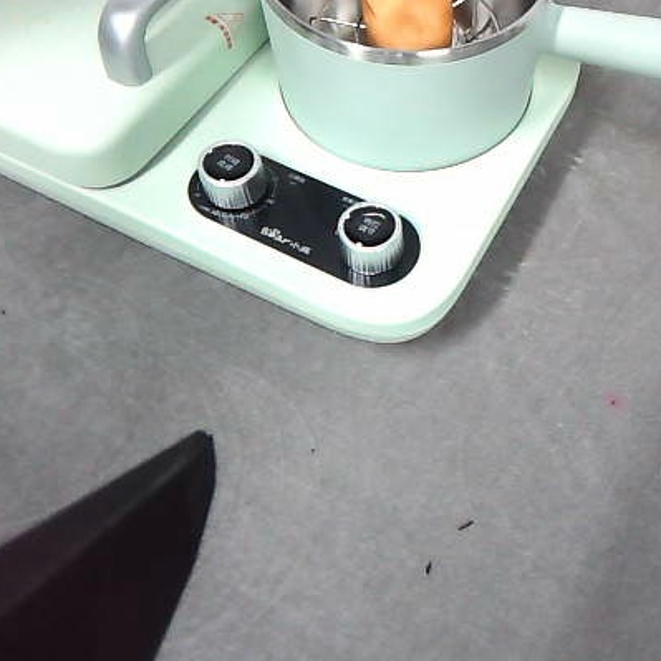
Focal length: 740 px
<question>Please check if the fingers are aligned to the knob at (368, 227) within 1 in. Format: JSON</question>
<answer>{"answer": false}</answer>
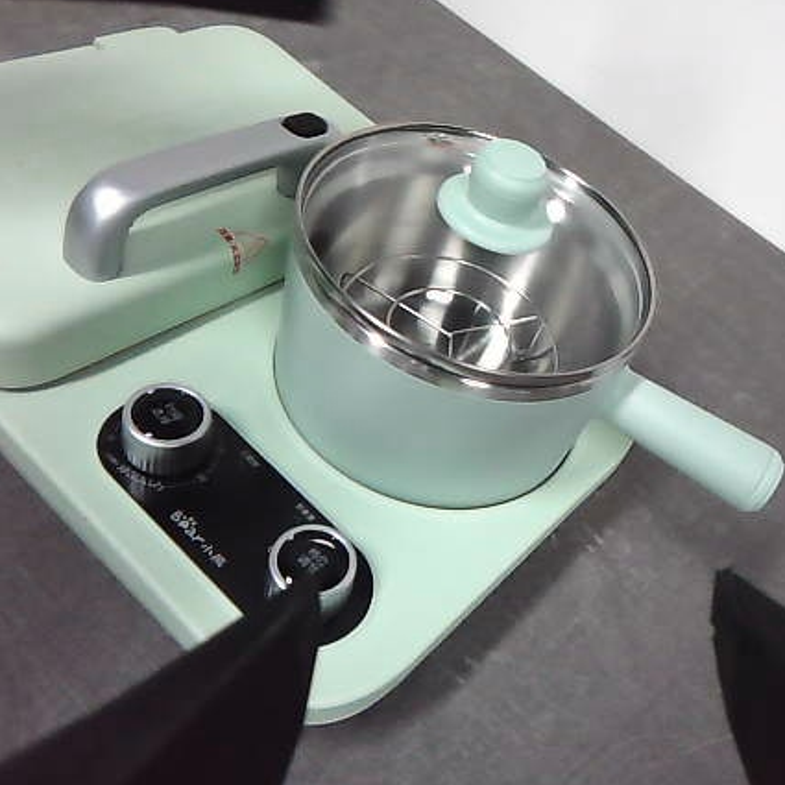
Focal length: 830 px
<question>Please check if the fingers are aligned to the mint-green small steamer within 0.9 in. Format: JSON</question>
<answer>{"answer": false}</answer>
